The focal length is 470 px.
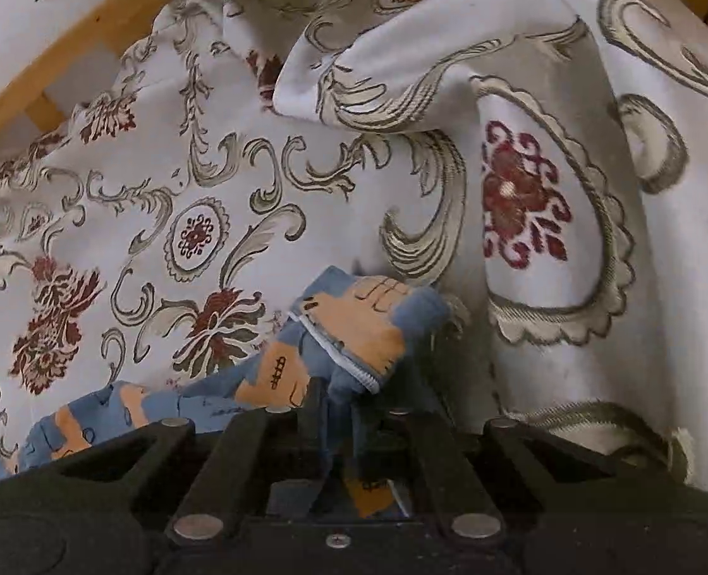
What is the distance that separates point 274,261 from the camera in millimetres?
284

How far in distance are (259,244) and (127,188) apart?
24.4cm

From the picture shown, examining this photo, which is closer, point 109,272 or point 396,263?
point 396,263

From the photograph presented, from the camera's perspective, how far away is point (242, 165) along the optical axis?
0.36 m

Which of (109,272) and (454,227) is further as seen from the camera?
(109,272)

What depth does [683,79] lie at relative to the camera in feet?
0.30

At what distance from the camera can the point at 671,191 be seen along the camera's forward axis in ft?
0.29

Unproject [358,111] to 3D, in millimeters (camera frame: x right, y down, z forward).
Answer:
(2, -77, 199)

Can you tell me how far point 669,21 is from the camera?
10.1cm

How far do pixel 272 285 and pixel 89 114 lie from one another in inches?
17.24

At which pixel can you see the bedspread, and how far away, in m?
(555,170), 0.123 m

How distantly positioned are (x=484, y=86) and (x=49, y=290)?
49.5 cm

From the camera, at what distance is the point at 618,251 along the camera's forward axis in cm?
11.4

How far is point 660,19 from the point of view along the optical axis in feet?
0.33

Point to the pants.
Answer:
[353, 328]

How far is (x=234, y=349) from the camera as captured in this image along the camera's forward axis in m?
0.25

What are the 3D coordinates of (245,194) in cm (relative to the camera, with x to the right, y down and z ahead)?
(-8.1, -7.0, 34.6)

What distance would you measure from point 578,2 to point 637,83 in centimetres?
4.5

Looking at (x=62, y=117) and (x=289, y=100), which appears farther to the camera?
(x=62, y=117)
